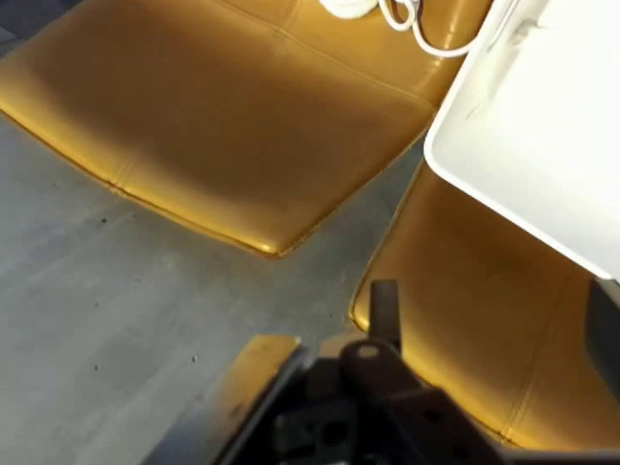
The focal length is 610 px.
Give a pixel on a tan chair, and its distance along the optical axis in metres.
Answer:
[508,304], 0.556 metres

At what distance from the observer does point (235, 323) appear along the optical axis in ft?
2.102

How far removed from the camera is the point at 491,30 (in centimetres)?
44.8

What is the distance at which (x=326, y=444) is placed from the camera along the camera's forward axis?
115mm

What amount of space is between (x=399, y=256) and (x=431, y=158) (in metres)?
0.101

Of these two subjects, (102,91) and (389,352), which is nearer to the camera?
(389,352)

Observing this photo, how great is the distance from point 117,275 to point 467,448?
0.608 metres

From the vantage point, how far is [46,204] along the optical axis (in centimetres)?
69.8

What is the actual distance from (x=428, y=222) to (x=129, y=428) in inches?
12.76

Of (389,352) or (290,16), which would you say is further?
(290,16)

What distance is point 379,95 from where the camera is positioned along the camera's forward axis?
0.670m

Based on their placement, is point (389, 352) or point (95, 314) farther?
point (95, 314)

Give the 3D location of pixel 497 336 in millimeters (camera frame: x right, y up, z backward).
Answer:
(171, -95, -535)

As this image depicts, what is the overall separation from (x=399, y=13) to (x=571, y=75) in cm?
18.8

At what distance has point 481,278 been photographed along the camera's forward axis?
566 millimetres

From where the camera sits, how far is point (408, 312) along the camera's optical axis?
535 millimetres

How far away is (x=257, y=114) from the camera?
643mm

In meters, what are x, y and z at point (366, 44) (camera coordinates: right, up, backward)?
(0.063, 0.206, -0.672)
